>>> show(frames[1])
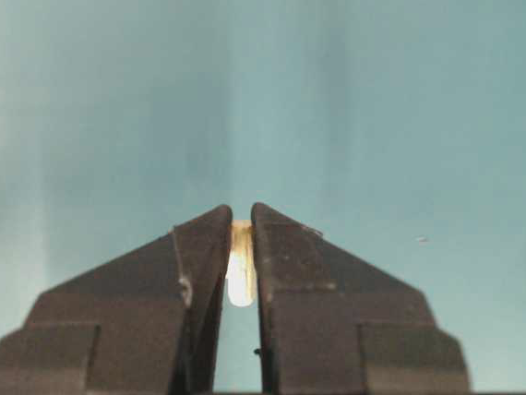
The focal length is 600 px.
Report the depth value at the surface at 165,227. 0.218 meters
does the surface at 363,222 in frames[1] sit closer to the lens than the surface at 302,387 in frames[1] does nope
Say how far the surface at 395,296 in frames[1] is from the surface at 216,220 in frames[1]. 0.056 meters
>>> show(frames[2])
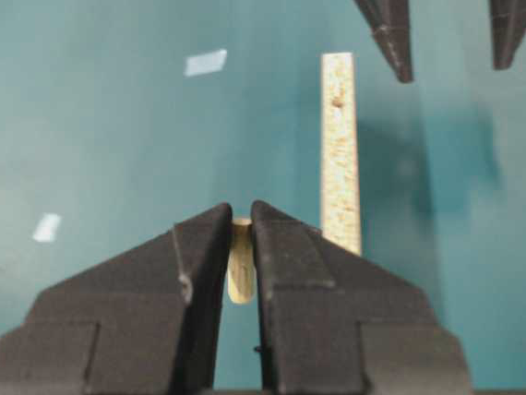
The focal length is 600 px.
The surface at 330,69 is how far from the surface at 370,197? 0.074 meters
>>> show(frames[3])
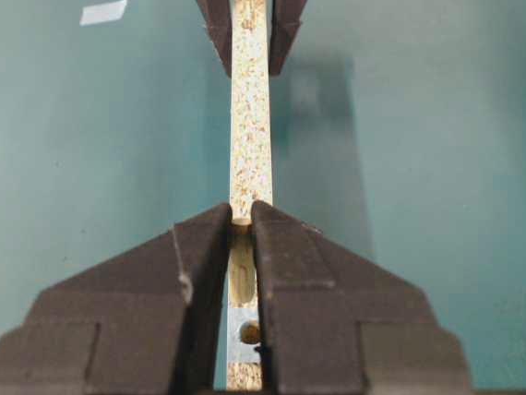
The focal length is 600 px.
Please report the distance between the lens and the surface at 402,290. 0.090 meters
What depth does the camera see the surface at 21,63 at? 0.354 meters
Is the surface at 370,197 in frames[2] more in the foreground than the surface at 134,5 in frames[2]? yep
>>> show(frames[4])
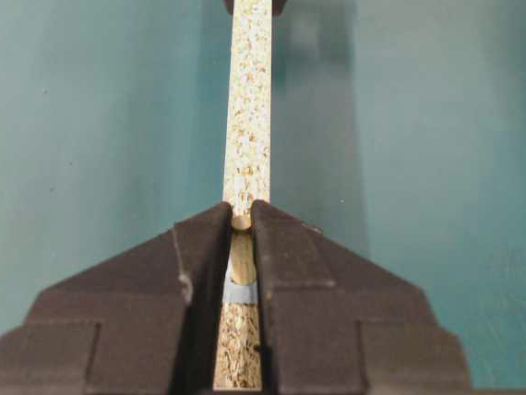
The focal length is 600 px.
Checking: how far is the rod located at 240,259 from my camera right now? 0.157 meters
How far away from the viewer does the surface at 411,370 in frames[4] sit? 0.078 meters
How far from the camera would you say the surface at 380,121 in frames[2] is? 0.368 meters
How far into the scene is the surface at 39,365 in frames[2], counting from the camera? 0.078 meters
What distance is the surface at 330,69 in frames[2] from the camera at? 0.326 meters
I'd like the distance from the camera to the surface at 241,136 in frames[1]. 0.214 meters
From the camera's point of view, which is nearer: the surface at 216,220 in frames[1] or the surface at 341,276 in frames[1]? the surface at 341,276 in frames[1]
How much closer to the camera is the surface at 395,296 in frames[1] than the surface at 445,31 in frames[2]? 0.316 meters
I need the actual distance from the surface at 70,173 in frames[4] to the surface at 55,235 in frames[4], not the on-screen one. 0.032 meters
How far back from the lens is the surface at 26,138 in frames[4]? 0.276 meters
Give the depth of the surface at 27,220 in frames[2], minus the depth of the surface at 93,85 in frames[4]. 0.067 meters
